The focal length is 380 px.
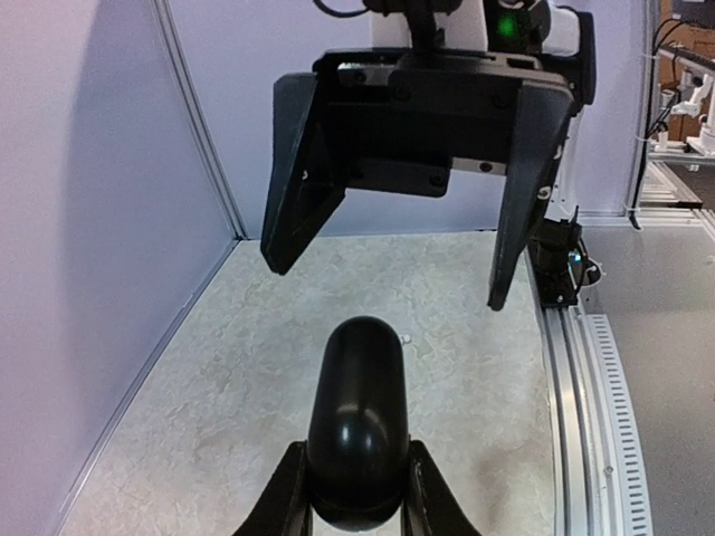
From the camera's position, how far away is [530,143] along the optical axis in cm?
11.1

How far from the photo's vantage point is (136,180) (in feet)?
2.245

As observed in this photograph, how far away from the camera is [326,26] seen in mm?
668

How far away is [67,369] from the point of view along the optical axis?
50.5cm

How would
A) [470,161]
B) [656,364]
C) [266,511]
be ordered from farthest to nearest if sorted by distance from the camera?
[656,364], [470,161], [266,511]

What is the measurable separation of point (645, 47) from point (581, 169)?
1.025ft

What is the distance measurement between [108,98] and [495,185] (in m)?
0.837

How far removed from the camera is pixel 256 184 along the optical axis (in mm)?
950

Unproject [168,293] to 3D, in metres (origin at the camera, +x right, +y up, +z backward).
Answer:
(-0.412, -0.068, -0.774)

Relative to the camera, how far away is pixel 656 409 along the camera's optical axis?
39.3 centimetres

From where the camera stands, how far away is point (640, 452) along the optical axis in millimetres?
356

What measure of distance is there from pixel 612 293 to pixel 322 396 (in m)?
0.691

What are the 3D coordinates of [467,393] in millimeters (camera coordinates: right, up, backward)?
(162, -188, -506)

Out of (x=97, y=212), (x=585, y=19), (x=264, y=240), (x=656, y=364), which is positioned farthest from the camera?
(x=97, y=212)

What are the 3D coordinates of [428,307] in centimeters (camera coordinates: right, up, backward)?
(13.1, -8.0, -66.2)

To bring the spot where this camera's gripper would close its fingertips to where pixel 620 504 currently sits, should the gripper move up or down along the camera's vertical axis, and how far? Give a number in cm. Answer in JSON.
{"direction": "down", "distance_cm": 23.9}

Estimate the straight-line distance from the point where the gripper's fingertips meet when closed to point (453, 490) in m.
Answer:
0.398

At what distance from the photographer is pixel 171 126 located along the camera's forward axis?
77.7cm

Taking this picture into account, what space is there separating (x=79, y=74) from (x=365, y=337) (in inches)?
29.38

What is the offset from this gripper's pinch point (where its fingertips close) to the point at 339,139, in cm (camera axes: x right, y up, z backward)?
(-0.7, 10.9, -7.6)

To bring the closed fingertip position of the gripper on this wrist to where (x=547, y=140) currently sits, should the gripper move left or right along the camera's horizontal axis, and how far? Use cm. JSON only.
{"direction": "right", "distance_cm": 6.3}

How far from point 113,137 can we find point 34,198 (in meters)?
0.218

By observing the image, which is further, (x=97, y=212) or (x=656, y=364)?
(x=97, y=212)

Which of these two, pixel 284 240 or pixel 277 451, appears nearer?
pixel 284 240

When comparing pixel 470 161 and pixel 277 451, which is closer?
pixel 470 161

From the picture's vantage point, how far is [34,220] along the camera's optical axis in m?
0.456

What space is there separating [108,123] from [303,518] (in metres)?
0.773
